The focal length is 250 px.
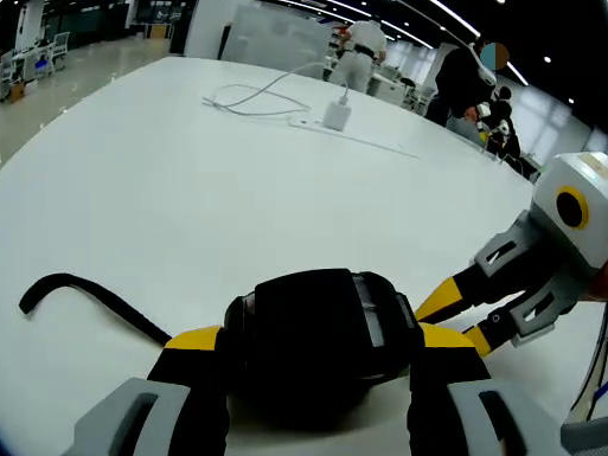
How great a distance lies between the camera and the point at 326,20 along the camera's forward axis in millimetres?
4783

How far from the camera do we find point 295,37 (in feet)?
2.765

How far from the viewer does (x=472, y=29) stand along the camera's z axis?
273.6 centimetres

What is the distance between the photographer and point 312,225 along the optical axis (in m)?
0.242

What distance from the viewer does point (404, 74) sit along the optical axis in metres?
5.109

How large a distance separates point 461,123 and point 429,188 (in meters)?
1.158

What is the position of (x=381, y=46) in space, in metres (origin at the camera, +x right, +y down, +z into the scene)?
(0.839, -2.066, 2.216)

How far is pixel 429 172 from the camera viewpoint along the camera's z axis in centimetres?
46.3

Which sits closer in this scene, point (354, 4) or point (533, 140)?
point (533, 140)

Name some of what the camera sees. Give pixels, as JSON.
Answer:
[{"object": "black strap", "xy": [77, 282]}]

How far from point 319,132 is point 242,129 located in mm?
146

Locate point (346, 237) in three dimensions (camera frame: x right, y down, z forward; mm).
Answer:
(42, 9, 243)

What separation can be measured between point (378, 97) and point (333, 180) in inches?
127.81

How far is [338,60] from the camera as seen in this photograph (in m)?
2.445

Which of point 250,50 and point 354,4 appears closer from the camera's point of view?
point 250,50

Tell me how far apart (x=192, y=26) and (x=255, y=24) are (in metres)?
4.038

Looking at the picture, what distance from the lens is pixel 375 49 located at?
7.206 ft

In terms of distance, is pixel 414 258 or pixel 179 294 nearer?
pixel 179 294
